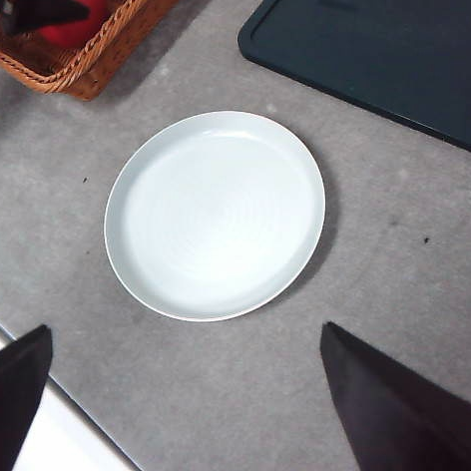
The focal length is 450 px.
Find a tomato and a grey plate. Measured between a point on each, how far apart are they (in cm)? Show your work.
Tomato: at (75, 26), depth ≈ 45.5 cm
Grey plate: at (214, 217), depth ≈ 38.0 cm
Difference across the image ≈ 23.6 cm
Depth difference = 45.5 - 38.0 = 7.5 cm
Straight-line distance = √(difference across the image² + depth difference²) = √(23.6² + 7.5²) = 24.8 cm
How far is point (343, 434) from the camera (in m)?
0.298
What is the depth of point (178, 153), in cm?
41.4
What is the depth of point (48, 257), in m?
0.423
